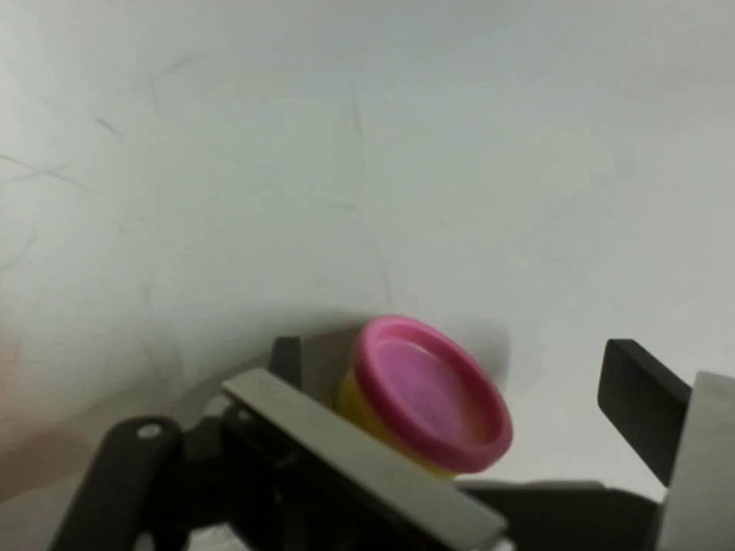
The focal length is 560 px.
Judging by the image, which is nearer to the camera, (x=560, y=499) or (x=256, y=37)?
(x=560, y=499)

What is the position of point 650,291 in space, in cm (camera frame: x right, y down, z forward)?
(9.1, 0.5, 18.5)

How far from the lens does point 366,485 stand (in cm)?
8.4

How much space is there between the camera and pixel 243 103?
17.8 cm

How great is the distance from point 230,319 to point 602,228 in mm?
130

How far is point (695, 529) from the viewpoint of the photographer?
7.5 cm

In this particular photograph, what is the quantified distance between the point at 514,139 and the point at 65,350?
0.180m

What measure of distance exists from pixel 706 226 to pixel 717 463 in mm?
104

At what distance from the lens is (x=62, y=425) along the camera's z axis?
22.1 cm

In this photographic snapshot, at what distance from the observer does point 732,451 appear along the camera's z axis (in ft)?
0.320

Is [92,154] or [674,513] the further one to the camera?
[92,154]

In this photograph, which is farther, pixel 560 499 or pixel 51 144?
pixel 51 144

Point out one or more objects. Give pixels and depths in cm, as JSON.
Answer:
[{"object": "pink-purple lid", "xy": [432, 393], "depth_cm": 17.1}]

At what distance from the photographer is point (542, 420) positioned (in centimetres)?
20.4

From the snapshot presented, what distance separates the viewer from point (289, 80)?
174 millimetres

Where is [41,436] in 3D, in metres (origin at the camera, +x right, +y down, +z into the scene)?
(-0.132, 0.065, 0.223)

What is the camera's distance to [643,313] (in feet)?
0.614
